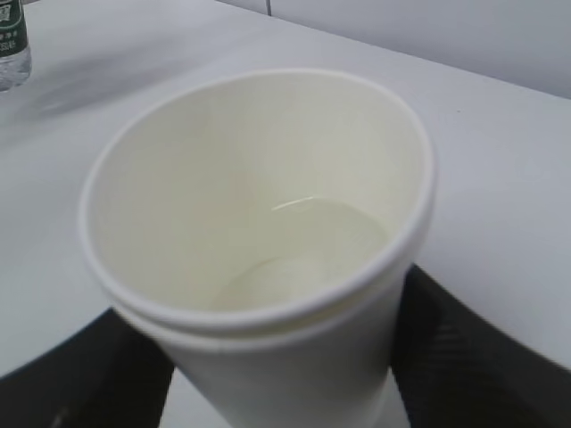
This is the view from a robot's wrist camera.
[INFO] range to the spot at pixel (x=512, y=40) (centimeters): 31.4
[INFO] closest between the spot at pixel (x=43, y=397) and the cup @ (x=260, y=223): spot at pixel (x=43, y=397)
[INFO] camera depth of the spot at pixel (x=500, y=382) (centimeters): 6.7
